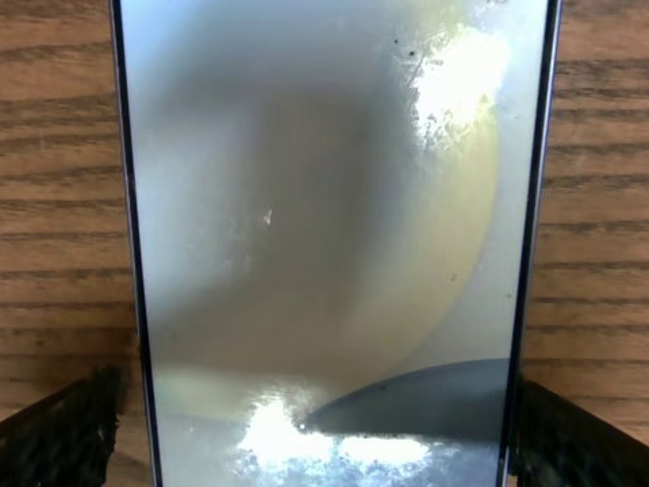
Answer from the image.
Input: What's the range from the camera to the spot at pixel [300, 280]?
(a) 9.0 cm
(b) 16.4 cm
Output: a
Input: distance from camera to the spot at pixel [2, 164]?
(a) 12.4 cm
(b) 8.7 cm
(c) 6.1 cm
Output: b
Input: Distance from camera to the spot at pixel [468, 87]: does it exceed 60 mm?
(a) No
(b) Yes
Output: b
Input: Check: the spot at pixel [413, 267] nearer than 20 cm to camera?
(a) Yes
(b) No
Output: a
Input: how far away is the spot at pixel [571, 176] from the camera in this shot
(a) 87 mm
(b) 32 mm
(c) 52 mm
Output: a
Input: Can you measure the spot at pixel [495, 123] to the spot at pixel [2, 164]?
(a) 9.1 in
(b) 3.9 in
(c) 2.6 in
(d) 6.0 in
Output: b
